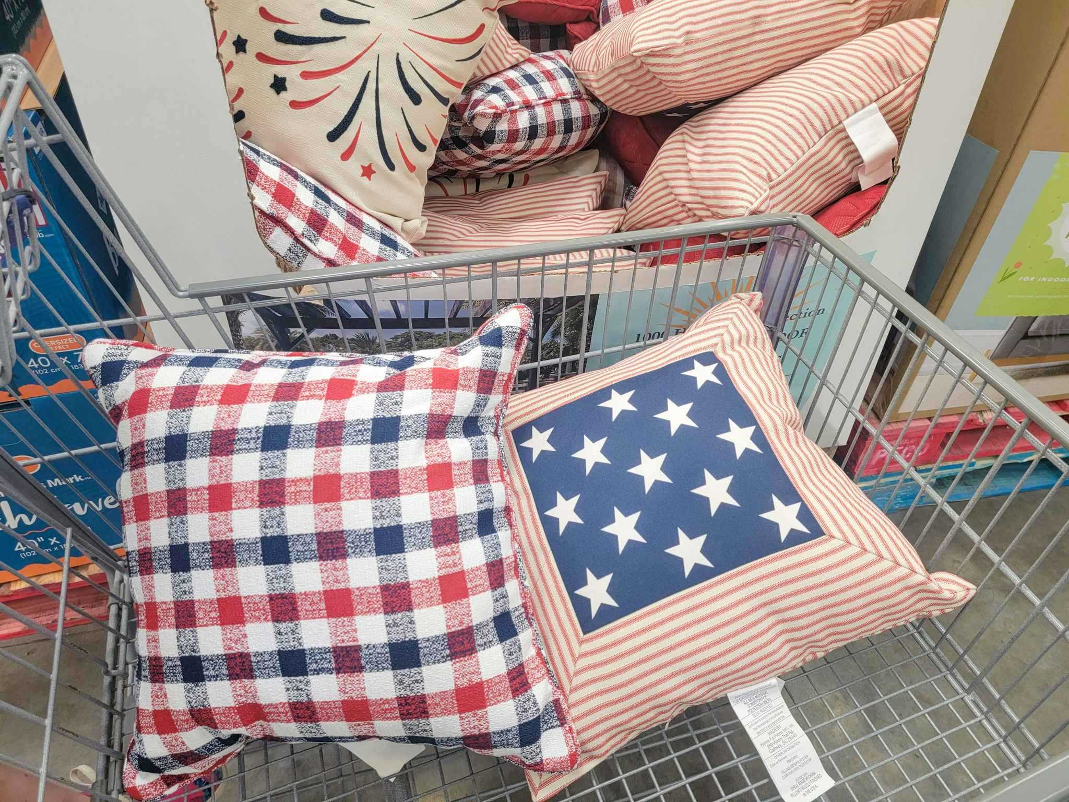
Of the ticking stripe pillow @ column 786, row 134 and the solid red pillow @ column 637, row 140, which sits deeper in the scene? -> solid red pillow
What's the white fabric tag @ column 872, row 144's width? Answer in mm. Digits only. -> 53
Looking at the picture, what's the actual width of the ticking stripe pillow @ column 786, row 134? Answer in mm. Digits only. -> 454
